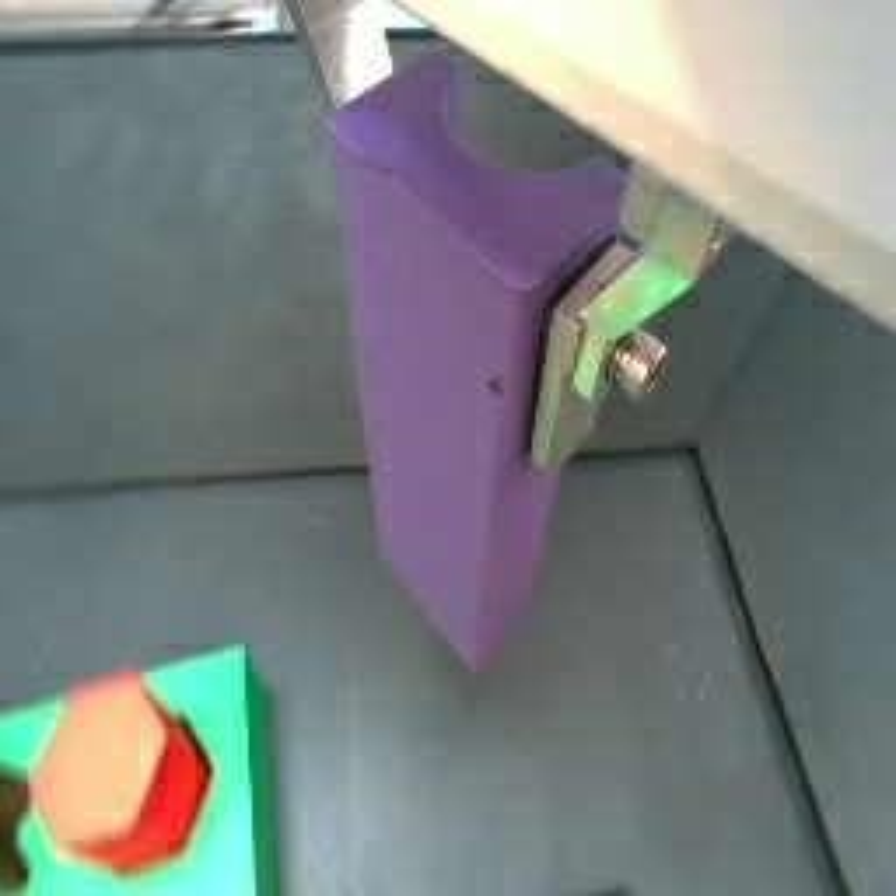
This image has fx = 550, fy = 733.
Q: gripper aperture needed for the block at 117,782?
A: About 6.4 cm.
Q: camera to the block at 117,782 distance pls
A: About 20.5 cm.
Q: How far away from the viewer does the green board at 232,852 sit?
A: About 24.0 cm.
